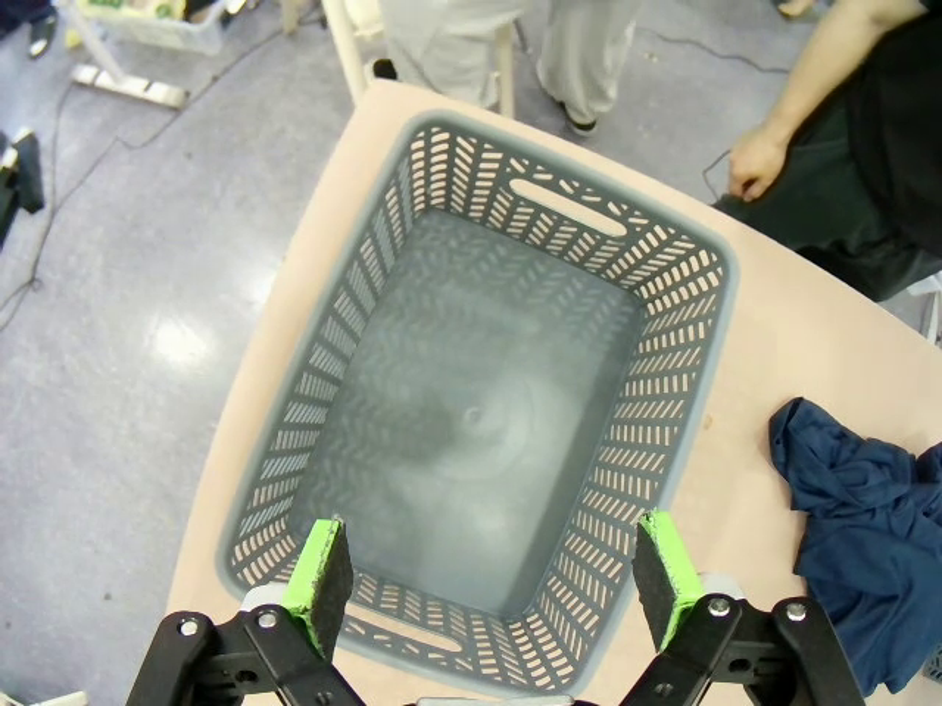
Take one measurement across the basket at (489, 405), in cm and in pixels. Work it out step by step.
Physical size ≈ 22.4 cm
Opposite edges: (304, 338), (670, 494)
Apparent size = √((670 - 304)² + (494 - 338)²) = 398 px
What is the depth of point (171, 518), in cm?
116.5
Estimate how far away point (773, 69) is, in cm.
152.6
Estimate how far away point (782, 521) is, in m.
0.419
